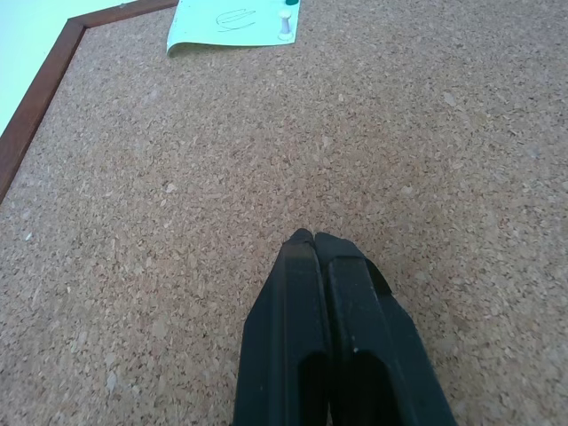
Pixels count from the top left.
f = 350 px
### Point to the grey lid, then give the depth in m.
No grey lid in view

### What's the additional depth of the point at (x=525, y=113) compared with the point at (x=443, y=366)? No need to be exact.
~0.04 metres

